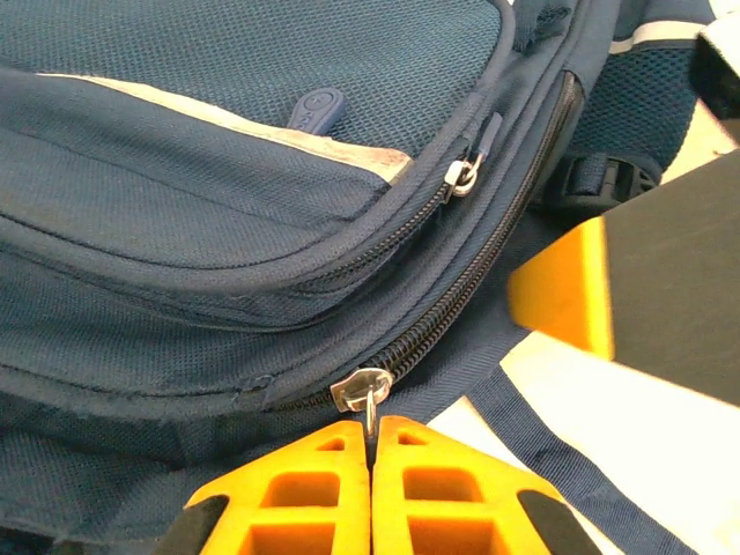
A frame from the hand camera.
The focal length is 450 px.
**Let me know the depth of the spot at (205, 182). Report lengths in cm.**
10.1 centimeters

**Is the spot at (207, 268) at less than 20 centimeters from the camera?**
Yes

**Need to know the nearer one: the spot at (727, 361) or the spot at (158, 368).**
The spot at (727, 361)

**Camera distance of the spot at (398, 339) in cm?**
11.1 centimeters

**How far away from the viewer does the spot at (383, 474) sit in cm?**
6.9 centimeters

